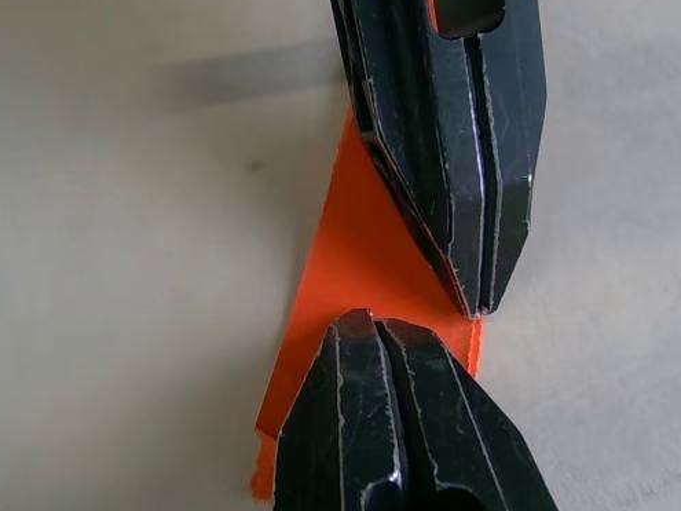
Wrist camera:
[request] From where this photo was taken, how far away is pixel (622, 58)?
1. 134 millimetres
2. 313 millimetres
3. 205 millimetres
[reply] 1
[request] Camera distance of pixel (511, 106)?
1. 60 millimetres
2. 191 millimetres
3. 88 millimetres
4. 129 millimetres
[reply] 3
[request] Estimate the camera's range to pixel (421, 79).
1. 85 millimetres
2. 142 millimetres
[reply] 1
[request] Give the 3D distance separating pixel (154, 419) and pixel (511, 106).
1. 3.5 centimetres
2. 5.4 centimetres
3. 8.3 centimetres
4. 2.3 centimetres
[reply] 3
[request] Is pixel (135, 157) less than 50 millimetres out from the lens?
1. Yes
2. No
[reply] 2
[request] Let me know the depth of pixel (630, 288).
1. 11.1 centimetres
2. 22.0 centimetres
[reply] 1
